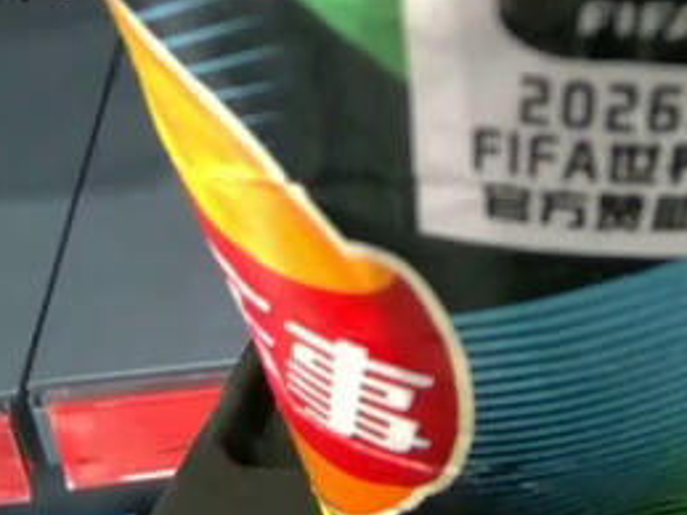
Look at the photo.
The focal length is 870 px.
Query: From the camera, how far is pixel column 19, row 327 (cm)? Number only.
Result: 39.2
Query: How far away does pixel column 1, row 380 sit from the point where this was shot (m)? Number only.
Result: 0.377
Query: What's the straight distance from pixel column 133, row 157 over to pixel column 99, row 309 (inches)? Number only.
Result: 3.7
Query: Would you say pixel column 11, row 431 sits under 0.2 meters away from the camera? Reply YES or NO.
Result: NO
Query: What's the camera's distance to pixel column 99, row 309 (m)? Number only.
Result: 0.391
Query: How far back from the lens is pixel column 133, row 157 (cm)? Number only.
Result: 45.2
